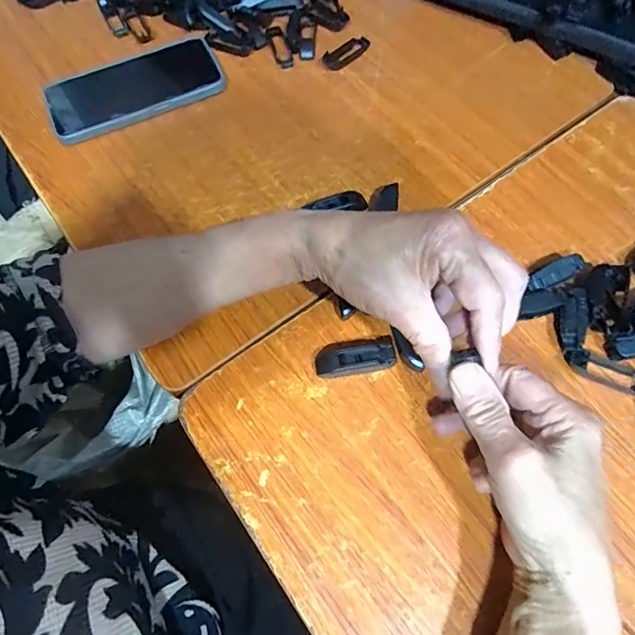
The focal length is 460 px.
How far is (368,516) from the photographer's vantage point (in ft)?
0.958

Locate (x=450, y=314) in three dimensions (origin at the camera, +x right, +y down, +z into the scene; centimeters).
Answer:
(8.7, -0.2, 29.9)

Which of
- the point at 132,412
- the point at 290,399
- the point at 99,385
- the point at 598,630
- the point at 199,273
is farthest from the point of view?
the point at 99,385

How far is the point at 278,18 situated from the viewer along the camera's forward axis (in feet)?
1.573

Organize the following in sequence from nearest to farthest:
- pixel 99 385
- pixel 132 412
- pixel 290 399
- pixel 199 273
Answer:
pixel 199 273 < pixel 290 399 < pixel 132 412 < pixel 99 385

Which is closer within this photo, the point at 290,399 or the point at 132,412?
the point at 290,399

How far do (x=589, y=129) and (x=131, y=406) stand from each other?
512mm

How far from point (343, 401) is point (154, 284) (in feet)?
0.491

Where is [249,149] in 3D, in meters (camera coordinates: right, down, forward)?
(-0.063, -0.155, 0.419)

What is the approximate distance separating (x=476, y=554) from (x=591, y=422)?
4.36 inches

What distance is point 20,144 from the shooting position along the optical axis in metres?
0.422

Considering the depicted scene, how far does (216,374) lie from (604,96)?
44.7 centimetres

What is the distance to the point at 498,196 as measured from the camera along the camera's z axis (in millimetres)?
388

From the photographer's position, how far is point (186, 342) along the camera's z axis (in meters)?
0.344

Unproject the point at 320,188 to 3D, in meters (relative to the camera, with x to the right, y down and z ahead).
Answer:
(0.003, -0.113, 0.402)

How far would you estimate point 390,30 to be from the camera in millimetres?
491

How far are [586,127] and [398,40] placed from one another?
0.211 m

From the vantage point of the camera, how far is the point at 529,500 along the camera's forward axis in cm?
22.2

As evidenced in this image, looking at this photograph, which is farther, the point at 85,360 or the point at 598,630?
the point at 85,360

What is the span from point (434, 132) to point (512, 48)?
0.142 metres

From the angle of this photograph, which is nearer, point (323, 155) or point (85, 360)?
point (85, 360)

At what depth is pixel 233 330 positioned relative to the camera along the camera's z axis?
0.346 m

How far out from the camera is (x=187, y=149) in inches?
16.60
